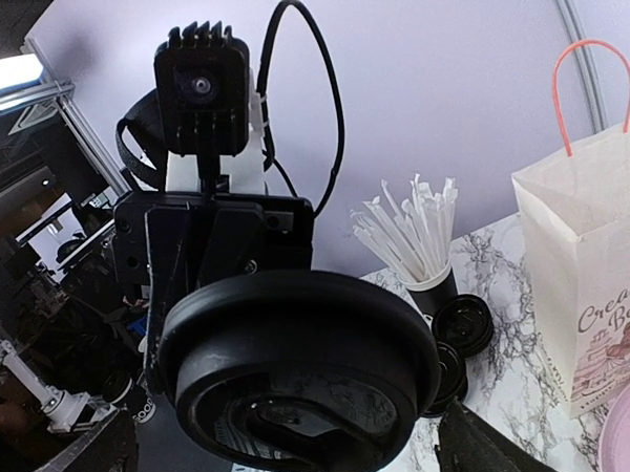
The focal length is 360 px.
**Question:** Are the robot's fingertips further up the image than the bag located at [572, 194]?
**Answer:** No.

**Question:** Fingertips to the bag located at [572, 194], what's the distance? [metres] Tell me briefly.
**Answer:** 0.339 m, roughly.

